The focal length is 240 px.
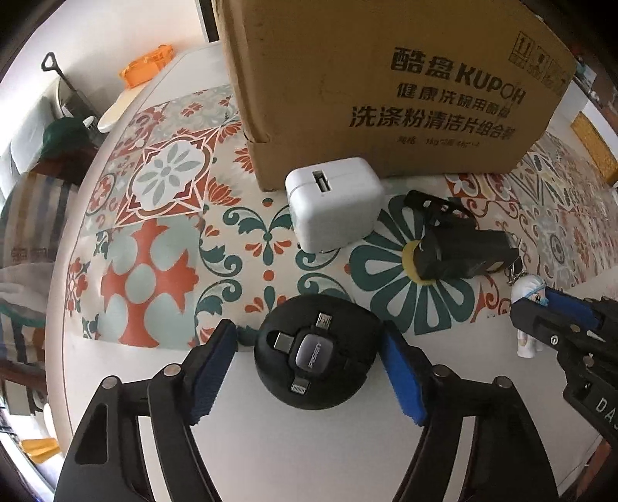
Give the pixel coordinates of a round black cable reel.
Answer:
(314, 357)

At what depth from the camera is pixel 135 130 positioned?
203mm

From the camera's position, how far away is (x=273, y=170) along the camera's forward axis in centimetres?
12.7

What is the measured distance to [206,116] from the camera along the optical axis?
196mm

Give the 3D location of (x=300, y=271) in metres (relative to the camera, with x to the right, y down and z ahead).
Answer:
(-0.004, 0.005, 0.135)

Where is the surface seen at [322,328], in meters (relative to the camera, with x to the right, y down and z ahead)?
(0.007, 0.028, 0.099)

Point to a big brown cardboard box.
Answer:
(386, 85)

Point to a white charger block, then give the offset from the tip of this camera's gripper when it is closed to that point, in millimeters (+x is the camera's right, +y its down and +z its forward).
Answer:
(333, 204), offset (12, -60, -30)

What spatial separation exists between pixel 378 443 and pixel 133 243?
0.692 ft

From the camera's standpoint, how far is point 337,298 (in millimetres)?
108

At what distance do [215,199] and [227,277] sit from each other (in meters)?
0.060

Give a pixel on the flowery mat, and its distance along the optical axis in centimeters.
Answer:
[155, 216], 15.2 centimeters

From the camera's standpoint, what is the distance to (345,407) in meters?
0.108

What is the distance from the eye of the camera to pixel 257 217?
0.487ft

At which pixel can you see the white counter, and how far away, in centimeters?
(309, 456), 9.8 centimeters

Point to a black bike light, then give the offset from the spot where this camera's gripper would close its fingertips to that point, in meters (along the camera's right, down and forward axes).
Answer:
(464,253), offset (0.084, -0.040, -0.025)

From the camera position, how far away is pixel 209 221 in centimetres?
14.9

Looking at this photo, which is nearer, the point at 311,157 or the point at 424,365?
the point at 424,365

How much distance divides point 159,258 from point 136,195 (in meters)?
0.076

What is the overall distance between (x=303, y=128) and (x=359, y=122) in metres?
0.029

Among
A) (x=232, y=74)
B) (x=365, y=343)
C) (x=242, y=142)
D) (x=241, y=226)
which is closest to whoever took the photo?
(x=232, y=74)

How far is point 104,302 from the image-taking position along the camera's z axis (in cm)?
12.8

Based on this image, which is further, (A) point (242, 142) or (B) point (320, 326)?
(A) point (242, 142)
